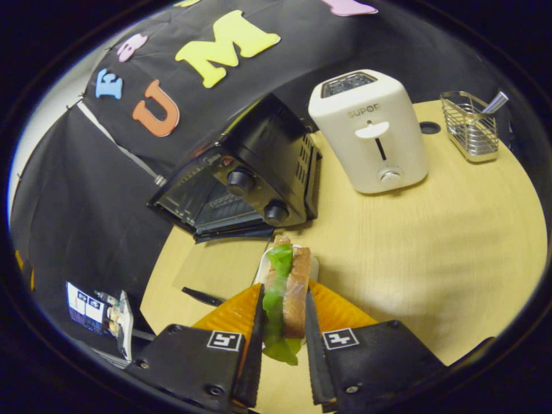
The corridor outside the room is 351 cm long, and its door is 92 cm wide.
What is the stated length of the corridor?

The stated length of the corridor is 351 cm.

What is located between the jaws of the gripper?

Bread with a green filling

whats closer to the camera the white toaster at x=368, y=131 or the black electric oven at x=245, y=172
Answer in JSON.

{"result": "white toaster"}

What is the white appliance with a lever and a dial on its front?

It is a toaster.

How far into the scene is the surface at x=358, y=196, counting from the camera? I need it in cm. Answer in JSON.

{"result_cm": 25.1}

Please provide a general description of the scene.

A light wooden table with a curved edge holds several items, including two kitchen appliances and a metal wire basket. Colourful letters are attached to a dark backdrop behind the table. In the foreground, a gripper is positioned around what appears to be bread with a green, leaf-like filling.

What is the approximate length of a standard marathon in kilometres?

A standard marathon is approximately 42.2 kilometres long.

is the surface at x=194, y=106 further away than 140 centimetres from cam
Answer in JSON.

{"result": false}

